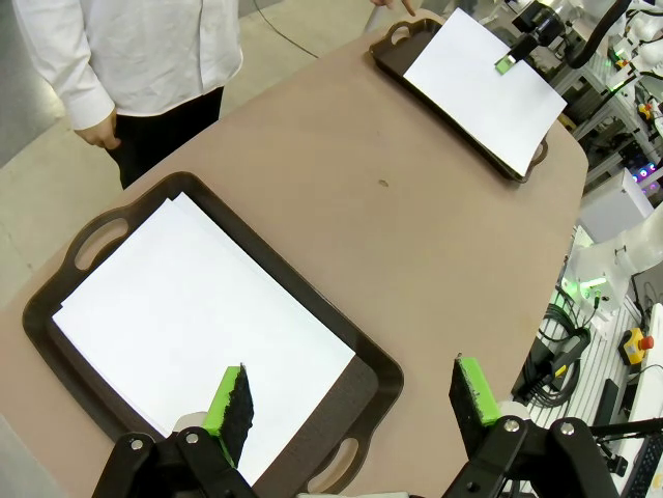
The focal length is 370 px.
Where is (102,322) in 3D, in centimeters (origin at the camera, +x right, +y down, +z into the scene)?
(-27.2, 6.3, 36.9)

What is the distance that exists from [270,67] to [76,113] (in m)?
1.608

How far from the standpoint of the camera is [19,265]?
3.479 feet

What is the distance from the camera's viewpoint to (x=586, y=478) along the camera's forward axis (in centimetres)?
6.8

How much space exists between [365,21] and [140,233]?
246.2 centimetres

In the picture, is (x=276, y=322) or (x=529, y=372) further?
(x=529, y=372)

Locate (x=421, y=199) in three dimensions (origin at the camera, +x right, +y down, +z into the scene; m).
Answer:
(0.131, -0.106, 0.570)

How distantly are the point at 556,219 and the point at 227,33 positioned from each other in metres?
0.720

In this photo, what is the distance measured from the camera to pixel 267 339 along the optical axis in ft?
1.404

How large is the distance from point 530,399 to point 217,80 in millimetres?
858

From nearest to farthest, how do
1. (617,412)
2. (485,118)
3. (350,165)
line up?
(350,165)
(485,118)
(617,412)

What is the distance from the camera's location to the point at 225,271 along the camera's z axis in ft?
1.432

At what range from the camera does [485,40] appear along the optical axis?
1.854 feet

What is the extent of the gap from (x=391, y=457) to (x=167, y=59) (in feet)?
2.149

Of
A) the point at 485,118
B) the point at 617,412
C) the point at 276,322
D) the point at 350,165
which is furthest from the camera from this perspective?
the point at 617,412

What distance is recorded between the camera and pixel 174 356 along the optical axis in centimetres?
38.6

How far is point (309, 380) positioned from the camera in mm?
427

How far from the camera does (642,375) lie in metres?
0.779

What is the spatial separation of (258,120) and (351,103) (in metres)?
0.169

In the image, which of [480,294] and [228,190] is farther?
[480,294]

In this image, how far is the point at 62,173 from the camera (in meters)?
1.227

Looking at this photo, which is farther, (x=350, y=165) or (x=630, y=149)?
(x=630, y=149)

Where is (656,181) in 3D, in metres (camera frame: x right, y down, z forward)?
(2.160, -0.583, 1.820)
